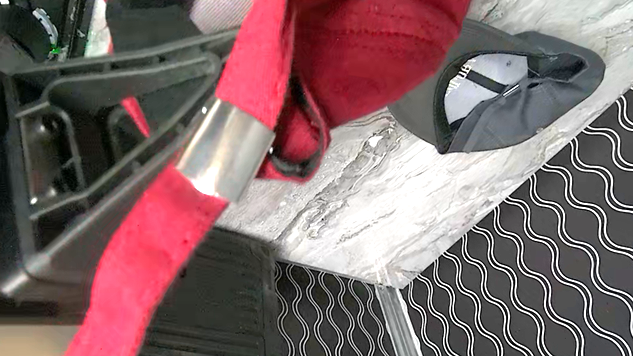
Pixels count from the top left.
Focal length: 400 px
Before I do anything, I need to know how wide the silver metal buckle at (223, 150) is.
approx. 1.7 cm

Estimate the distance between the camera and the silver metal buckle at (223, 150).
approx. 9.5 cm

